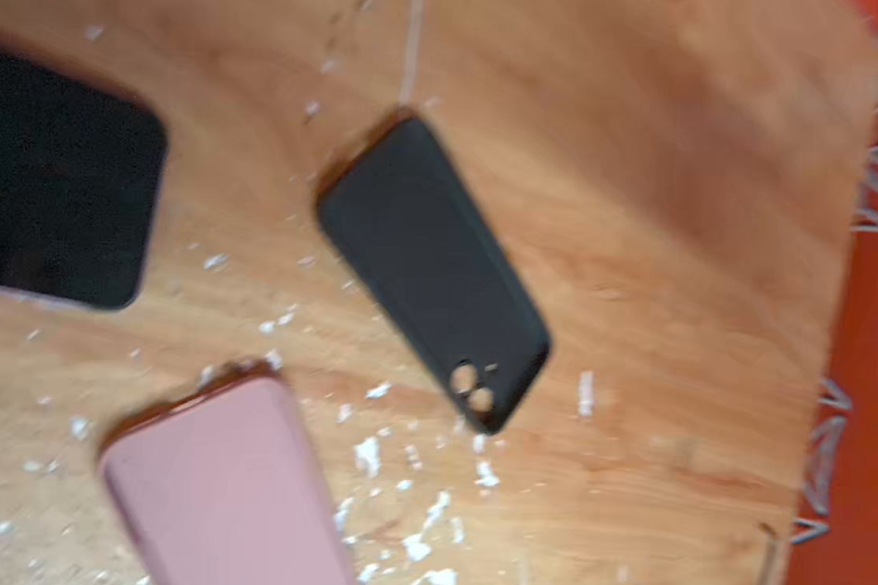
What would a ruler say the black phone case at <399, 216> is, lengthwise? (Unit: centimeters)
Answer:
15.3 cm.
